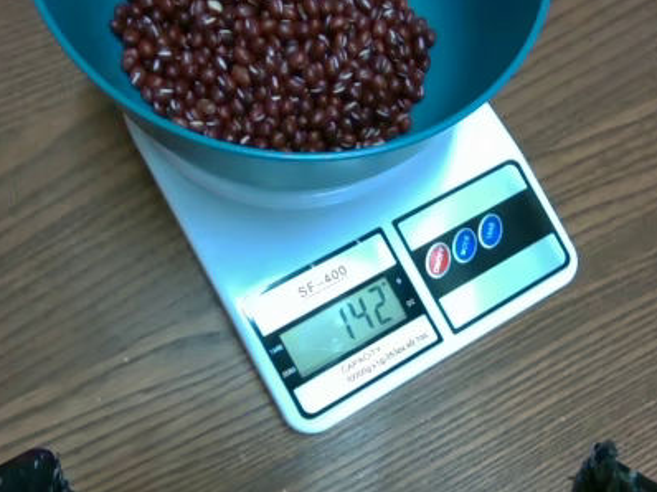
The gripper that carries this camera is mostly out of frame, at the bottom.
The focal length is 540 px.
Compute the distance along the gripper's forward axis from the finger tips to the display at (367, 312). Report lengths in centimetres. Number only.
12.8

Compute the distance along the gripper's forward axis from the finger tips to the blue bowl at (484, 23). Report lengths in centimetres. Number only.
15.8

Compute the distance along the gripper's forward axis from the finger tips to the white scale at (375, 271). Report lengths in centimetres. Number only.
13.8

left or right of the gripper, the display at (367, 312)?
right

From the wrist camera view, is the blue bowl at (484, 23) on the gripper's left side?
No.

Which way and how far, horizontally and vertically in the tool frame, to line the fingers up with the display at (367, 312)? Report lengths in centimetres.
right: 1.7, down: 3.5

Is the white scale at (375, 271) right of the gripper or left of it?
right

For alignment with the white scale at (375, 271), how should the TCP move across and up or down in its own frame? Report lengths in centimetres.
right: 2.1, down: 2.0

